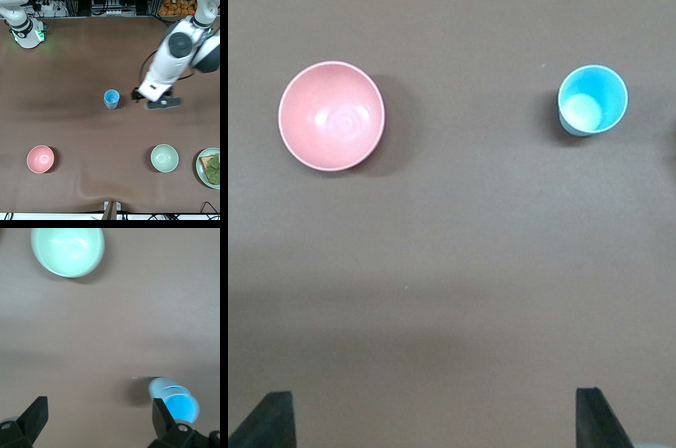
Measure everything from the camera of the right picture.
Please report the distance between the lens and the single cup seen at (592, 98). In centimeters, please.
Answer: 60.4
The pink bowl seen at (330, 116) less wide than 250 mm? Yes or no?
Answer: yes
